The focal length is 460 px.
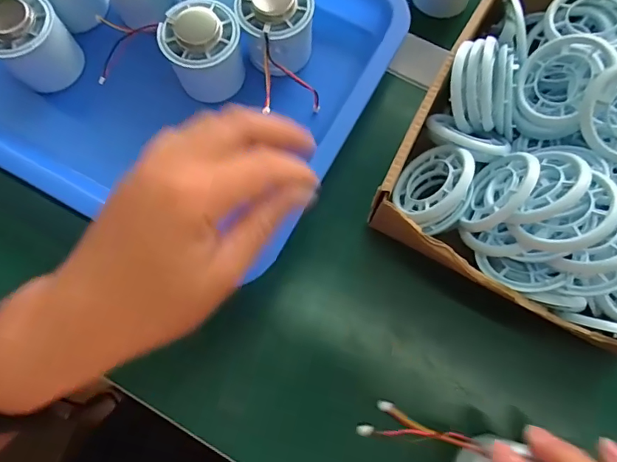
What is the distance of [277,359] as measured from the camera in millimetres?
318

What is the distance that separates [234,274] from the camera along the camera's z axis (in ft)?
0.73

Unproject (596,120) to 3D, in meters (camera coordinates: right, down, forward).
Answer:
(0.165, -0.064, 0.259)

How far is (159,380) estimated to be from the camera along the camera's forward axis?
0.29 m

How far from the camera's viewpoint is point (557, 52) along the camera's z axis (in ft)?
0.92

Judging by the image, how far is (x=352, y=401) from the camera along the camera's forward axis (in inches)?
12.16

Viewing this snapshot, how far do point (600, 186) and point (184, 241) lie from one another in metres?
0.22

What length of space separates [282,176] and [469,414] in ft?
0.79

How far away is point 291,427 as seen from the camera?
1.007 feet

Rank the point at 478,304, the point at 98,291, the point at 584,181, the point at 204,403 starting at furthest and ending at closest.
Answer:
the point at 478,304, the point at 204,403, the point at 584,181, the point at 98,291

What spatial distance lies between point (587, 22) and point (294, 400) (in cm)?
31.9

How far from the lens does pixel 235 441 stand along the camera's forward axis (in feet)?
0.98

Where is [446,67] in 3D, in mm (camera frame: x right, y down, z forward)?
(85, -101, 279)

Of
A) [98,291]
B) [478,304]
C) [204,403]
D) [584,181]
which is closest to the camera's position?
[98,291]

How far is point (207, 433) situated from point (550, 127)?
28.7 centimetres

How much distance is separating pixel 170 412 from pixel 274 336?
0.258 feet

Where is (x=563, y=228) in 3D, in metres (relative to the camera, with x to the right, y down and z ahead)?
(0.137, -0.001, 0.246)

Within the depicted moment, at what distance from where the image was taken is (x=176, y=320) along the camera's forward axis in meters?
0.21

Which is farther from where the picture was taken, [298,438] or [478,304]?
[478,304]

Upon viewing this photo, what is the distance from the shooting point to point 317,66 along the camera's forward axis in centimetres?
36.6

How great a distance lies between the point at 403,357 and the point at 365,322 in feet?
0.11

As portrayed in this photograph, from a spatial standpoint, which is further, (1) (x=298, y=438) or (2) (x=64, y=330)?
(1) (x=298, y=438)

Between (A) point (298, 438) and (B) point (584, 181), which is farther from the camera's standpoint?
(A) point (298, 438)
